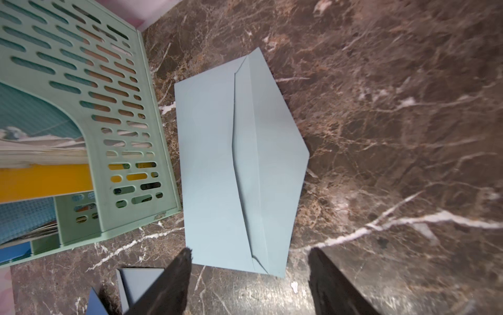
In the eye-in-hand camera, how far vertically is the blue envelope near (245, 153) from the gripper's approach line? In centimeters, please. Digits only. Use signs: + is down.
-0.5

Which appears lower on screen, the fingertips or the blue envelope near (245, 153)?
the fingertips

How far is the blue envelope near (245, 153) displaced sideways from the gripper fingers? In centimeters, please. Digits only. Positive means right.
-0.6

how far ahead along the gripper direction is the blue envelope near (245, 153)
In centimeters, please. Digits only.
11.5

